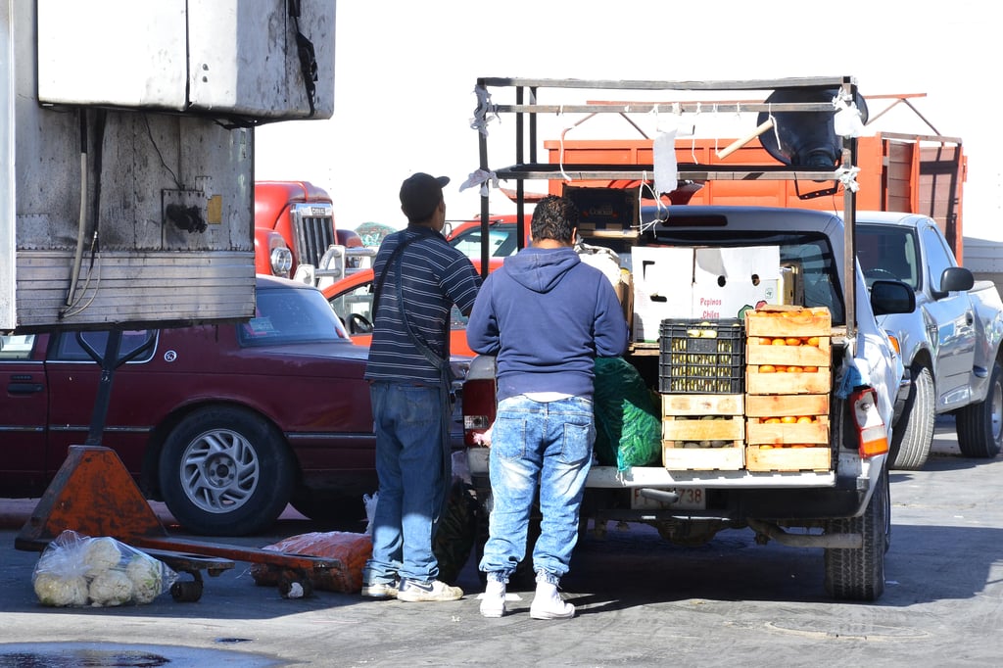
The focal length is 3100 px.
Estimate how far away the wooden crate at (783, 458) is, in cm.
1365.6
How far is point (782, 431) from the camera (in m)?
13.680
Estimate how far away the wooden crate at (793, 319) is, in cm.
1373.4
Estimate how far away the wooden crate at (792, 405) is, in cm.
1371.9
